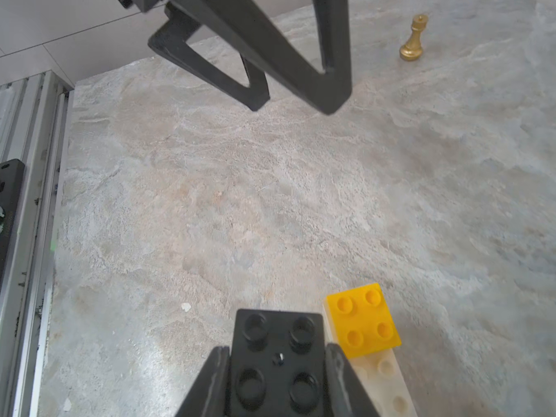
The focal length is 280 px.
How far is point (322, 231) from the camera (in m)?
0.27
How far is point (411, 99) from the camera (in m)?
0.35
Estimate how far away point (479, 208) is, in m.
0.26
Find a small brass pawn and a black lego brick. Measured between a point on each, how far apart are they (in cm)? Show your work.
Small brass pawn: at (411, 51), depth ~ 37.8 cm
Black lego brick: at (277, 353), depth ~ 8.5 cm
Difference in the image plane ~ 30.1 cm
Depth difference = 37.8 - 8.5 = 29.3 cm
Straight-line distance = sqrt(difference in the image plane**2 + depth difference**2) = sqrt(30.1**2 + 29.3**2) = 42.0 cm
